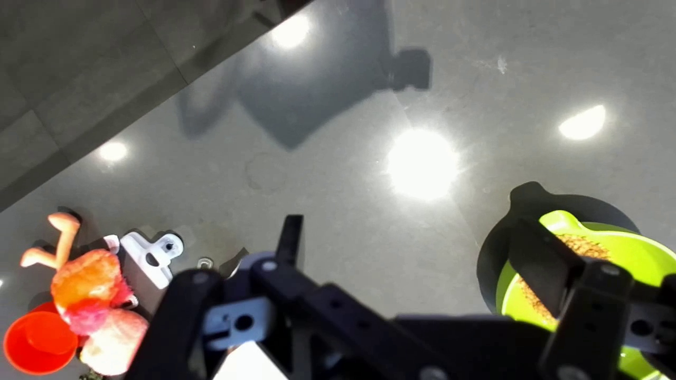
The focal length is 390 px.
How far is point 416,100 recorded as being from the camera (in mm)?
455

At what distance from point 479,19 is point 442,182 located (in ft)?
0.613

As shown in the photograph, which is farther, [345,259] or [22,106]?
[22,106]

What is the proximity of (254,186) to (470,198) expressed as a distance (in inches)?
10.77

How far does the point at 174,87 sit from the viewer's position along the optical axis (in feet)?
4.729

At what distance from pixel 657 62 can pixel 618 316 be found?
46.0 cm

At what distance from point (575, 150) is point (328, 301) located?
45.6 cm

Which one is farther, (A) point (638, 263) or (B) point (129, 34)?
(B) point (129, 34)

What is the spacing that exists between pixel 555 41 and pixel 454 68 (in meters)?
0.108

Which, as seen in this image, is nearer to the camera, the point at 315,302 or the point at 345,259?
the point at 315,302

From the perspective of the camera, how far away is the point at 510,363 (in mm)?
82

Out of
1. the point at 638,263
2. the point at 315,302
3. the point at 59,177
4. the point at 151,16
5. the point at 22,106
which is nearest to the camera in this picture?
the point at 315,302

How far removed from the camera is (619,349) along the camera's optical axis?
7.8cm

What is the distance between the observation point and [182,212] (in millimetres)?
524

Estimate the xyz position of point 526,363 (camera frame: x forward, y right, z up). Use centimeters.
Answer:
(8.2, 4.0, -3.7)

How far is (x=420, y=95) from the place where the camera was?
453 mm

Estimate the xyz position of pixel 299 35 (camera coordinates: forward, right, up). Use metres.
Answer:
(0.452, -0.045, 0.182)

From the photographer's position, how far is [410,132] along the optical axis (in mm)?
465

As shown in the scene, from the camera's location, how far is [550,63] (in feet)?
1.406

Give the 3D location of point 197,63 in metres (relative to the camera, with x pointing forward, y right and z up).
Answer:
(1.409, -0.514, 0.462)

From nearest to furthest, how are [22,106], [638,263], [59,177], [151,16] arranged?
[638,263]
[59,177]
[151,16]
[22,106]

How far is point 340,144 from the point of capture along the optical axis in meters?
0.478

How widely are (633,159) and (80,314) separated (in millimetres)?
682
